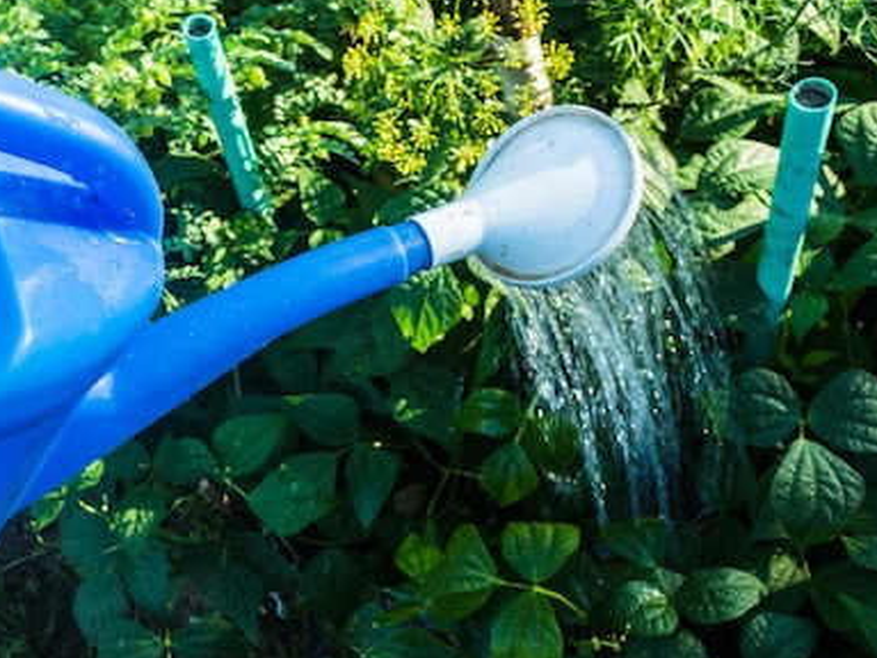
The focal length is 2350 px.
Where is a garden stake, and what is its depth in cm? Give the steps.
Pixel: (793, 197)
Edges: (761, 357), (816, 78)
Span in pixels = √((816 - 761)² + (357 - 78)²) = 284 px
Physical span ≈ 15.4 cm
Depth = focal length · physical span / span in pixels = 2350 · 15.4 / 284 = 127.4 cm
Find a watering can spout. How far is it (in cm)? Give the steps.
Pixel: (494, 220)
Edges: (23, 499), (636, 151)
Span in pixels = √((636 - 23)² + (499 - 151)²) = 705 px
Physical span ≈ 37.2 cm
Depth = focal length · physical span / span in pixels = 2350 · 37.2 / 705 = 124.0 cm
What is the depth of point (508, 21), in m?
1.394
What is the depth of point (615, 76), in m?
1.480
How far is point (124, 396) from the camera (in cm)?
118.6
